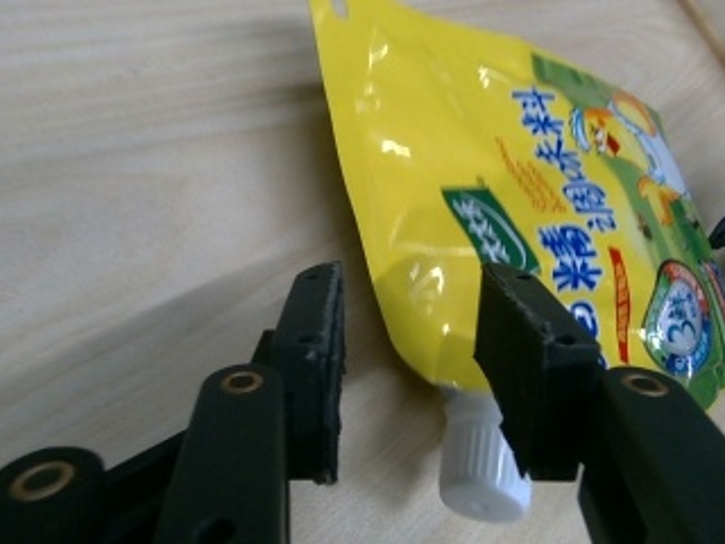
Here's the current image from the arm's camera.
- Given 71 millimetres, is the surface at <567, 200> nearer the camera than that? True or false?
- False
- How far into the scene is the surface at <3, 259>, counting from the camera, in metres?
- It's roughly 0.105 metres from the lens.
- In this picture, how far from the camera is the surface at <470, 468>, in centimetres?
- The camera is 10.1 centimetres from the surface at <470, 468>.
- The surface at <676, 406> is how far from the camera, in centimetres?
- Roughly 6.3 centimetres.
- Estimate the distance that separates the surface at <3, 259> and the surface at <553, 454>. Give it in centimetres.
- I get 11.5 centimetres.
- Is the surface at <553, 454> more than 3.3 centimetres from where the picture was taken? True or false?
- True
